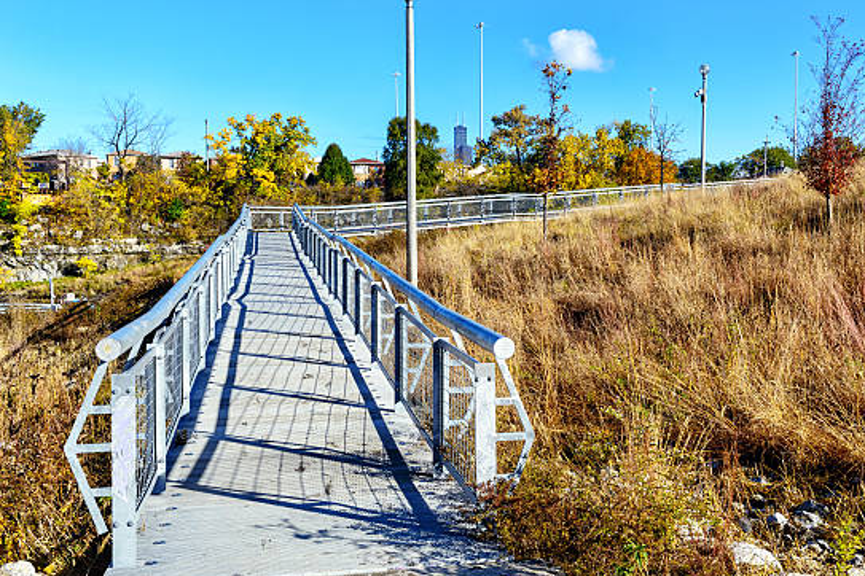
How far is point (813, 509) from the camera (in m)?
4.523
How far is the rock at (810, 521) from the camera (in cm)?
434.8
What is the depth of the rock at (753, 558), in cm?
355.3
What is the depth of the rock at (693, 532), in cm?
355.6
